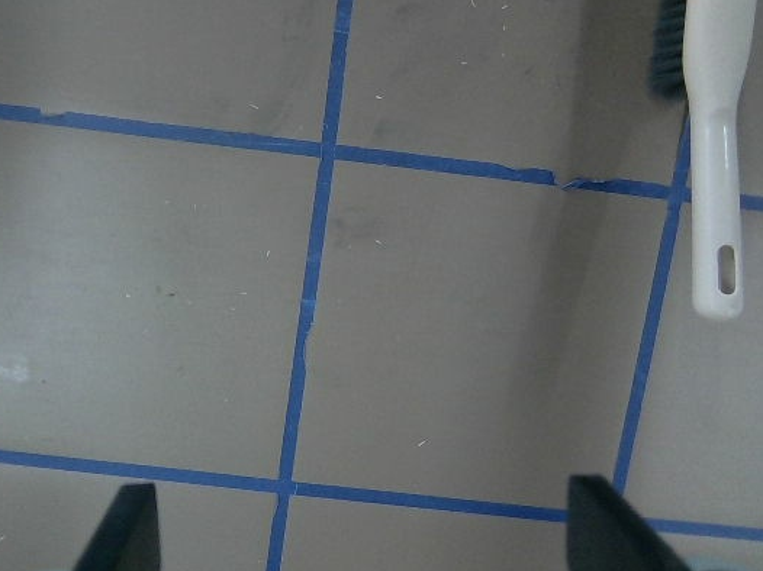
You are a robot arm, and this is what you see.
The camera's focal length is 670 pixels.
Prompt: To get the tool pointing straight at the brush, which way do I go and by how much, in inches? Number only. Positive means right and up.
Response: [8.3, 6.0]

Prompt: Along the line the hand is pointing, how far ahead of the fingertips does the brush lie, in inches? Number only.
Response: 9.6

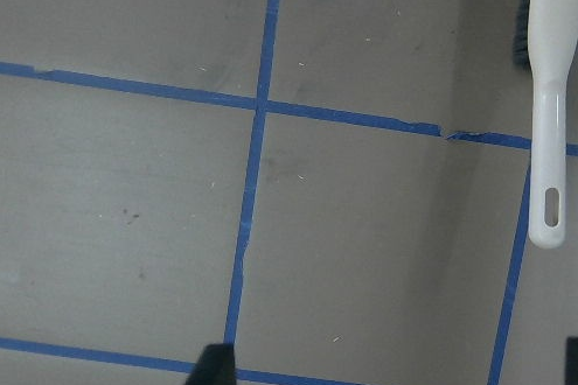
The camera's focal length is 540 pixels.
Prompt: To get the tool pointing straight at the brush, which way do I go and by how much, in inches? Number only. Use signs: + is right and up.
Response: [5.0, 5.4]

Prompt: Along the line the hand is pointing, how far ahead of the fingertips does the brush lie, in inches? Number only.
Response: 9.9

